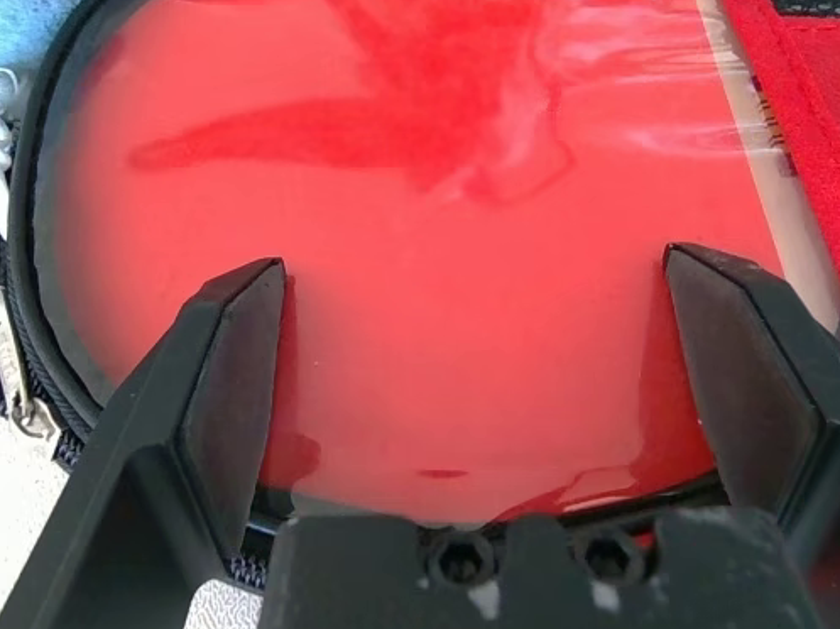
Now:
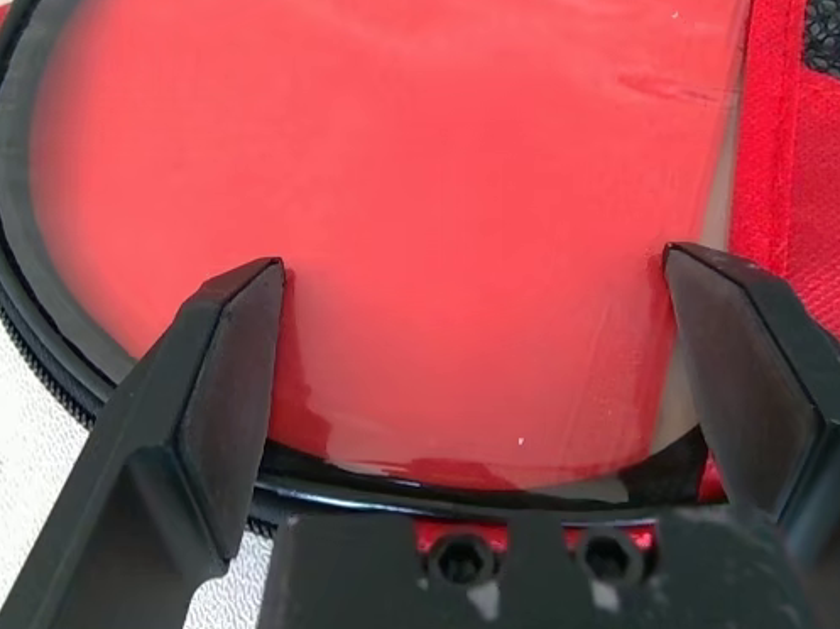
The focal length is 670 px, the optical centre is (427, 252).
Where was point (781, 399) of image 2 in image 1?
on the gripper
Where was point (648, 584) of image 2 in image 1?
on the gripper
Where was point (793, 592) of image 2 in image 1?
on the gripper
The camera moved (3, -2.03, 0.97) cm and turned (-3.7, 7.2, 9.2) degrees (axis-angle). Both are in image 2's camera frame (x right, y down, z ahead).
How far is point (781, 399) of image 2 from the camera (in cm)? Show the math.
Same point in image 1: it moves with the camera, so can't triangulate
Estimated depth ≈ 8.1 cm
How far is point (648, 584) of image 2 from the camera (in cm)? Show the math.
Same point in image 1: it moves with the camera, so can't triangulate
Estimated depth ≈ 5.5 cm
